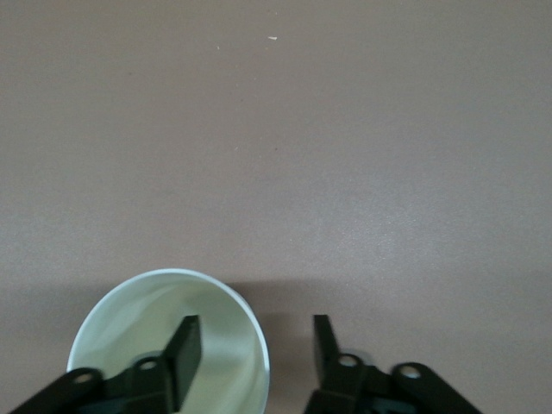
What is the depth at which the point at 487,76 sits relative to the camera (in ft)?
0.740

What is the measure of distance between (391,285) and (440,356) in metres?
0.050

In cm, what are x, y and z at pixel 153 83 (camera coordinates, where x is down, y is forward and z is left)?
(-8.7, 23.0, 8.7)

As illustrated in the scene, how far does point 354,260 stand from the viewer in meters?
0.207

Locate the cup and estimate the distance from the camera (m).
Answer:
[138,328], 0.166 m

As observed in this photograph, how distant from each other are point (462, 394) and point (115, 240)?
230 millimetres

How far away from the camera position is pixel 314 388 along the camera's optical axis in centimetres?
19.5

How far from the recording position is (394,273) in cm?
20.5

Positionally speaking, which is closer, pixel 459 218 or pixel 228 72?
pixel 459 218

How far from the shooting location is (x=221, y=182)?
217 mm

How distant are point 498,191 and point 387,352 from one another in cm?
12.3

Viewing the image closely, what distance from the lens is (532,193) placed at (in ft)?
0.692

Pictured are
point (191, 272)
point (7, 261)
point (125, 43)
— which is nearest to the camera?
point (191, 272)

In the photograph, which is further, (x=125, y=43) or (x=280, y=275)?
(x=125, y=43)

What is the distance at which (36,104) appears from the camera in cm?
23.0

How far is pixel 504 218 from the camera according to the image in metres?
0.209

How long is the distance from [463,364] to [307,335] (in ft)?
0.306

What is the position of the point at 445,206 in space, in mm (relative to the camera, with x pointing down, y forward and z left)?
(-1, 211, -106)
